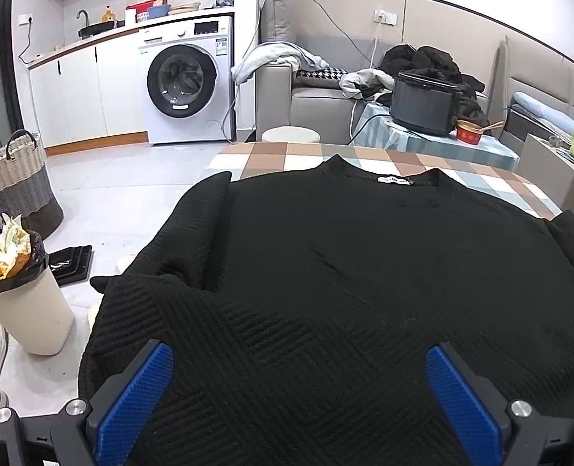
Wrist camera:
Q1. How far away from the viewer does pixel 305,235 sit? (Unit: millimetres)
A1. 360 mm

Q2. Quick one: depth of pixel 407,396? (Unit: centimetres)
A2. 19.0 cm

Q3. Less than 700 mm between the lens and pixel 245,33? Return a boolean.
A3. False

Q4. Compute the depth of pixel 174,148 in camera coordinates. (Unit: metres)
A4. 1.841 m

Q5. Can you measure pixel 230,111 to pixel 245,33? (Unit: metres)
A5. 0.514 m

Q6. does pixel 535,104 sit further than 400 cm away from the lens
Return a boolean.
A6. False

